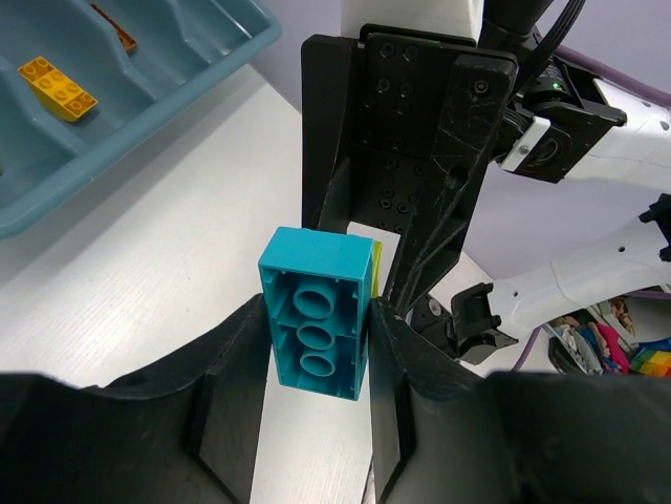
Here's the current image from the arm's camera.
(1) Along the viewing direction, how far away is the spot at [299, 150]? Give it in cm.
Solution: 64.7
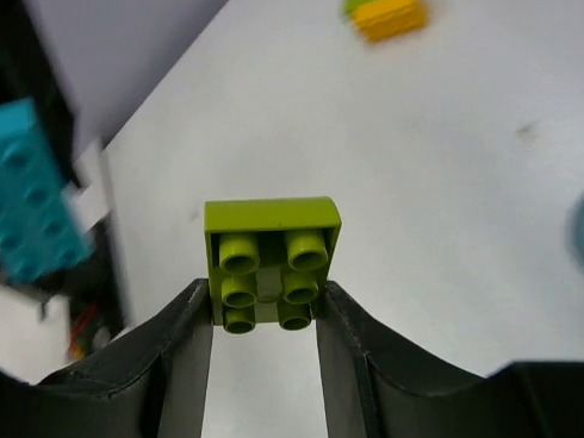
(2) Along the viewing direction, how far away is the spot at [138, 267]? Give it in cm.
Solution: 59.1
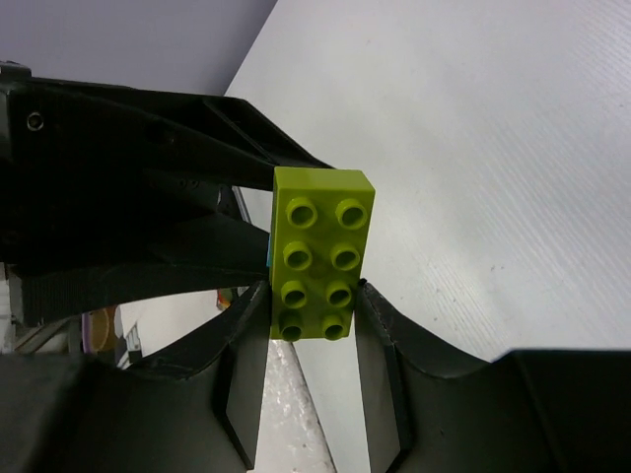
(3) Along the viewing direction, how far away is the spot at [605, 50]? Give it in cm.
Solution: 26.4
